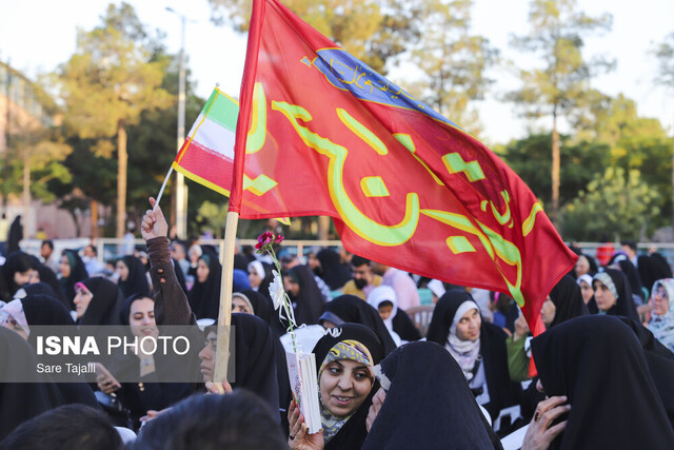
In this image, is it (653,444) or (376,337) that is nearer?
(653,444)

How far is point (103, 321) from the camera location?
636 cm

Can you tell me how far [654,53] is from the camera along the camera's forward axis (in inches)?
1026

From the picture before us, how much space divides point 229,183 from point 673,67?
82.3ft

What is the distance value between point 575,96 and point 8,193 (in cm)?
2475

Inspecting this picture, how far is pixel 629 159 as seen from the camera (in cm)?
3825

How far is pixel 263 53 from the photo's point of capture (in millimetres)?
3639

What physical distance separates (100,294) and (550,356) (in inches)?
181

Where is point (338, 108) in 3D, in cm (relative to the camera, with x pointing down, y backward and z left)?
(-56, -377, -1)

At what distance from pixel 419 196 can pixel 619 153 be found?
3922cm

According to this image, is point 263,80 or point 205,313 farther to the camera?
point 205,313

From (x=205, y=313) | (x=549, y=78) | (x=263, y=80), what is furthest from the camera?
(x=549, y=78)

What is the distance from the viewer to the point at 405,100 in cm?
381

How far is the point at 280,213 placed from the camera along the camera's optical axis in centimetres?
346

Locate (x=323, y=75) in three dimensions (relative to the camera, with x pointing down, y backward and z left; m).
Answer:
(-0.72, -3.78, 0.06)

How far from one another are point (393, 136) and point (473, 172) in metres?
0.43

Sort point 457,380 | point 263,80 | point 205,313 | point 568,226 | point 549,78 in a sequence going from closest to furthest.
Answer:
point 457,380 → point 263,80 → point 205,313 → point 549,78 → point 568,226

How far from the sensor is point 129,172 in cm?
3681

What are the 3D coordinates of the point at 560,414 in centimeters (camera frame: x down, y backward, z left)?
(62, -254, -73)

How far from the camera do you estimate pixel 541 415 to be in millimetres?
2584

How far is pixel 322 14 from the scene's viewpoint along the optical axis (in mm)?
25234

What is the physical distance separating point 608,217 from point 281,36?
28.4 m

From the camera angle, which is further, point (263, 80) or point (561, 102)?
point (561, 102)
